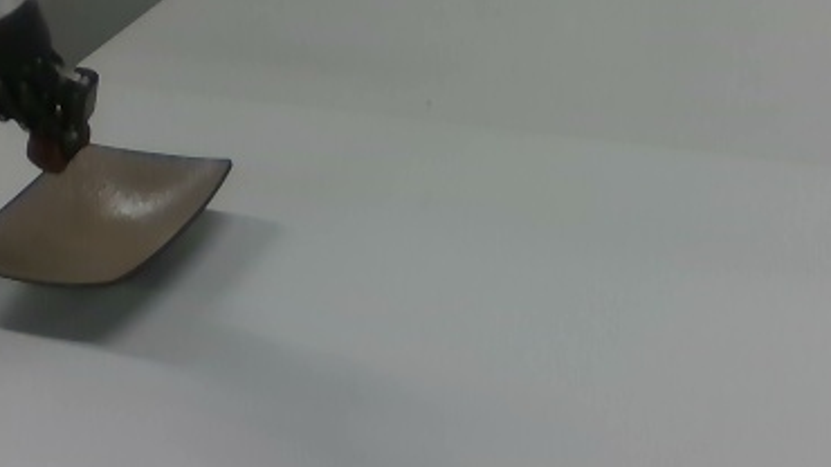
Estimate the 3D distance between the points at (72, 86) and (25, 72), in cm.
4.4
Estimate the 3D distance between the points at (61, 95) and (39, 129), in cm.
5.3
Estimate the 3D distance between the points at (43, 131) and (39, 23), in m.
0.137
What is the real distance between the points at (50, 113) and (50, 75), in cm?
4.5
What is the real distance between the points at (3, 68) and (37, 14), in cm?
5.2
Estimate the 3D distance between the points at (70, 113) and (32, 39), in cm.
8.2
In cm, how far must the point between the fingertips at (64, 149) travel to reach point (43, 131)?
2.5
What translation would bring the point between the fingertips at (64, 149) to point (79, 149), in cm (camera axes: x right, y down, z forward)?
1.9, 0.1, -2.1
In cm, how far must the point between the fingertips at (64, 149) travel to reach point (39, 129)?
3.1
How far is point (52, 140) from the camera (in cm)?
125.0
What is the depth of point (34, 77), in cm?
115.7
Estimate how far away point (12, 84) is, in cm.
117.5
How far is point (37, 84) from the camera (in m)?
1.163
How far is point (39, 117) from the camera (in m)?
1.227
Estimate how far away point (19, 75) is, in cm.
116.2
